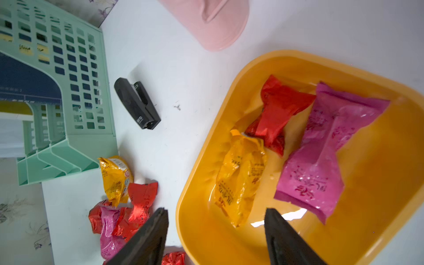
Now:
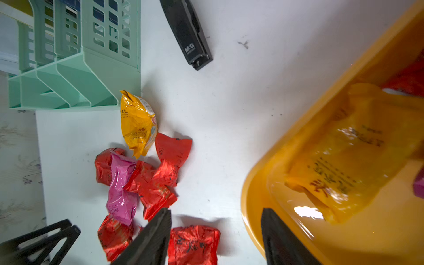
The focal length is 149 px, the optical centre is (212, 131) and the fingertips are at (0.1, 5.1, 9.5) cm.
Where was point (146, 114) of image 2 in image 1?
[120, 170]
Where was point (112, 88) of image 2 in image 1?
[93, 156]
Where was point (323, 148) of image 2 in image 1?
[223, 174]
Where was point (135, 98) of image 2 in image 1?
[109, 161]
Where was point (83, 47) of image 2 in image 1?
[67, 135]
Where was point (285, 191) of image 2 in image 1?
[216, 208]
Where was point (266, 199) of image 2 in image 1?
[207, 218]
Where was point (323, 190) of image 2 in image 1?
[223, 204]
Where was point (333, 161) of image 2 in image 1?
[228, 182]
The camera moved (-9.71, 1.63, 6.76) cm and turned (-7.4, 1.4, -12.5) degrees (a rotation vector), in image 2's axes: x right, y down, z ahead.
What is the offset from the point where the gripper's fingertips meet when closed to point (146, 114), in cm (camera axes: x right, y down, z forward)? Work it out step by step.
In image 1: (120, 170)
Lens distortion: small
Corrected for the turn = (120, 170) rotated by (7.4, -1.4, 12.5) degrees = (112, 130)
Disparity in x = 112 - 146 = -34 px
Pixels from centre = 112 - 212 = -100 px
Depth = (focal length × move right - pixels from centre × move ahead) / disparity = (149 × (-9.71) - (-100) × 6.76) / (-34) = (-1446.79 - (-676)) / (-34) = -770.79 / (-34) = 22.7 cm
Right of the camera = (x - centre x) × depth / focal length = (146 - 212) × 22.7 / 149 = -10.1 cm
Down from the camera = (y - centre y) × depth / focal length = (114 - 131) × 22.7 / 149 = -2.6 cm
Offset = (right, down, depth) - fingertips = (-10.1, -2.6, 22.7) - (0.1, 5.1, 9.5) = (-10.2, -7.7, 13.2) cm
If I closed now, would that point be between the fingertips? no
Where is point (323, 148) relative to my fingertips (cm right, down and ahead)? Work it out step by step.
In image 1: (223, 174)
Lens distortion: small
Corrected for the turn = (223, 174) rotated by (7.4, -1.4, 12.5) degrees = (212, 155)
Disparity in x = 212 - 323 = -111 px
Pixels from centre = 212 - 212 = 0 px
Depth = (focal length × move right - pixels from centre × move ahead) / disparity = (149 × (-9.71) - 0 × 6.76) / (-111) = (-1446.79 - 0) / (-111) = -1446.79 / (-111) = 13.0 cm
Right of the camera = (x - centre x) × depth / focal length = (323 - 212) × 13.0 / 149 = 9.7 cm
Down from the camera = (y - centre y) × depth / focal length = (148 - 131) × 13.0 / 149 = 1.5 cm
Offset = (right, down, depth) - fingertips = (9.7, 1.5, 13.0) - (0.1, 5.1, 9.5) = (9.6, -3.6, 3.5) cm
If I closed now, would that point be between the fingertips? no
